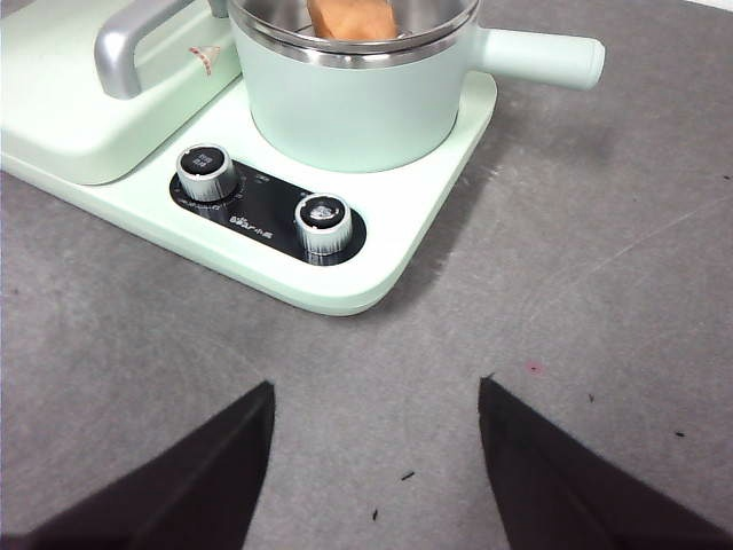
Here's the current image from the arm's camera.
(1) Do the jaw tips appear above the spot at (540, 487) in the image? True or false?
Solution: true
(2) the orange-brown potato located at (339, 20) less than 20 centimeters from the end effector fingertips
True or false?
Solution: false
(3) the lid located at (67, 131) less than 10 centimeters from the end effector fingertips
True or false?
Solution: false
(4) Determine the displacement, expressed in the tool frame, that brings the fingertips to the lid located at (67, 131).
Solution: 18.8 centimeters left, 3.9 centimeters up, 22.1 centimeters forward
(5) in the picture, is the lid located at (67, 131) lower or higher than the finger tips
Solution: higher
